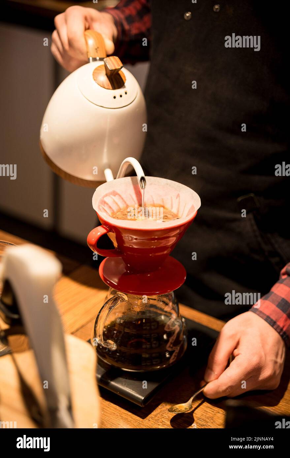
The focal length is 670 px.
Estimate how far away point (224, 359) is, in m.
0.830
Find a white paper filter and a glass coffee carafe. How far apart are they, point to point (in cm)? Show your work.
White paper filter: pixel (152, 197), depth: about 81.2 cm
Glass coffee carafe: pixel (140, 331), depth: about 82.2 cm
Gap in the image plane: about 16.5 cm
Depth gap = 82.2 - 81.2 = 1.0 cm
Distance = sqrt(gap in the image plane^2 + depth gap^2) = sqrt(16.5^2 + 1.0^2) = 16.5 cm
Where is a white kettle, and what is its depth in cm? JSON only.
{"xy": [93, 119], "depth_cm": 82.0}
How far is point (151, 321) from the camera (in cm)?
83.3
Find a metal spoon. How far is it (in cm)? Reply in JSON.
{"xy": [185, 404], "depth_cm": 79.2}
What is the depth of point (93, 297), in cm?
99.2
